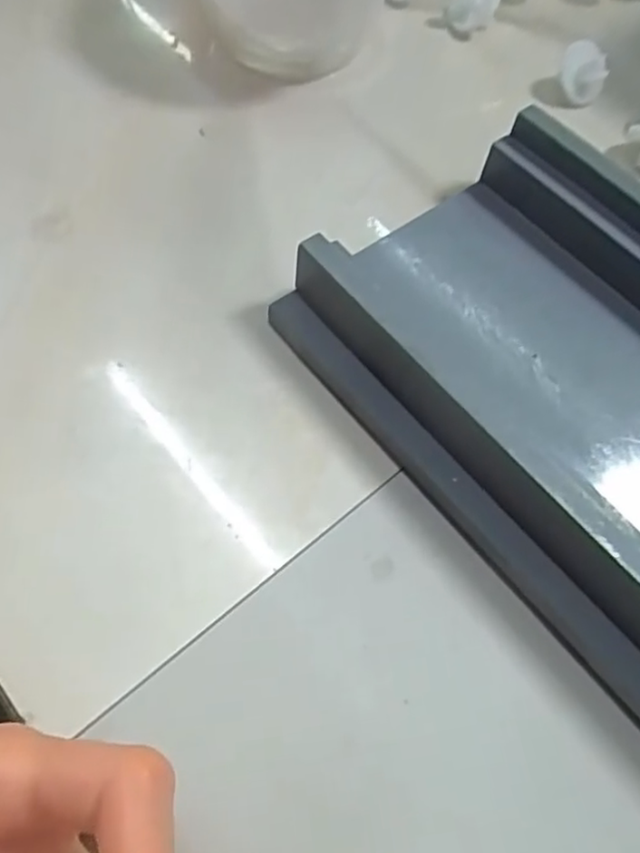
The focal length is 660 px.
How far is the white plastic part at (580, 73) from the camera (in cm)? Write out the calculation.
Edges: (583, 39), (583, 106)
Physical size ~ 3.3 cm
Size in the image = 106 - 39 = 67 px
Depth = focal length * physical size / size in the image = 660 * 3.3 / 67 = 32.5 cm
